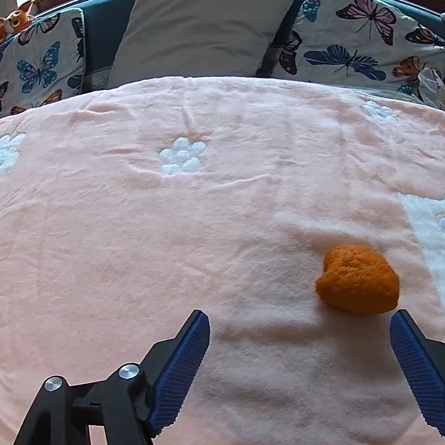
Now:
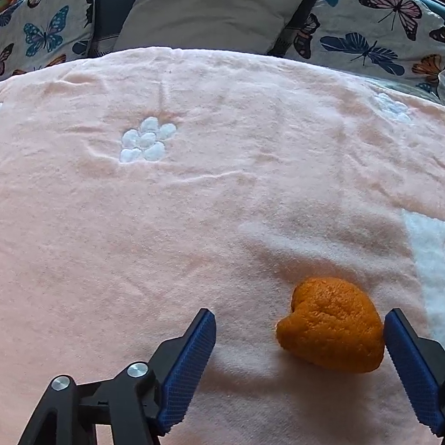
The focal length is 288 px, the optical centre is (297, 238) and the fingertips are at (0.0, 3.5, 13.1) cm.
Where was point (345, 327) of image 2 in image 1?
[366, 274]
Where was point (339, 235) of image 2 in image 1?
[352, 215]
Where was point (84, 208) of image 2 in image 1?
[138, 214]
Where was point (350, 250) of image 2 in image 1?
[362, 226]
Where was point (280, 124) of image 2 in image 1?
[292, 136]
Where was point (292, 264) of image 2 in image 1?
[320, 239]
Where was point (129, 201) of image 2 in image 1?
[179, 205]
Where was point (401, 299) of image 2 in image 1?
[407, 260]
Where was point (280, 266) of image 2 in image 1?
[311, 241]
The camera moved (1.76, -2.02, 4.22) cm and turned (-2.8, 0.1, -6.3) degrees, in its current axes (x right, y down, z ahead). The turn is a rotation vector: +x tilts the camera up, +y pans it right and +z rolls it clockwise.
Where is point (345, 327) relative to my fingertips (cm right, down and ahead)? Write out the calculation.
Same point in image 1: (366, 274)
Lens distortion: small
Without the rotation = (366, 274) rotated by (2.8, -0.1, 6.3) degrees = (362, 267)
Shift in y = 267 − 327 = -60 px
Pixels from centre = 267 − 238 = 29 px
Depth = (focal length × move down − pixels from centre × move ahead) / shift = (288 × (-2.02) − 29 × 4.22) / (-60) = (-581.76 − 122.38) / (-60) = -704.14 / (-60) = 11.7 cm
Right of the camera ≈ 2.0 cm
Down from the camera ≈ 3.8 cm
Offset = (right, down, depth) − fingertips = (2.0, 3.8, 11.7) − (0.0, 3.5, 13.1) = (2.0, 0.3, -1.4) cm
If I closed now, would that point be between the fingertips? maybe
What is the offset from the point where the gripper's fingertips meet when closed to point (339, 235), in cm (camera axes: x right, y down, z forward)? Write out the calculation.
Same point in image 1: (352, 215)
Lens distortion: small
Without the rotation = (352, 215) rotated by (2.8, -0.1, 6.3) degrees = (355, 207)
Shift in y = 207 − 235 = -28 px
Pixels from centre = 207 − 238 = -31 px
Depth = (focal length × move down − pixels from centre × move ahead) / shift = (288 × (-2.02) − (-31) × 4.22) / (-28) = (-581.76 − (-130.82)) / (-28) = -450.94 / (-28) = 16.1 cm
Right of the camera = (x − centre x) × depth / focal length = (339 − 297) × 16.1 / 288 = 2.3 cm
Down from the camera = (y − centre y) × depth / focal length = (235 − 238) × 16.1 / 288 = -0.2 cm
Offset = (right, down, depth) − fingertips = (2.3, -0.2, 16.1) − (0.0, 3.5, 13.1) = (2.3, -3.7, 3.0) cm
If I closed now, would that point be between the fingertips? no
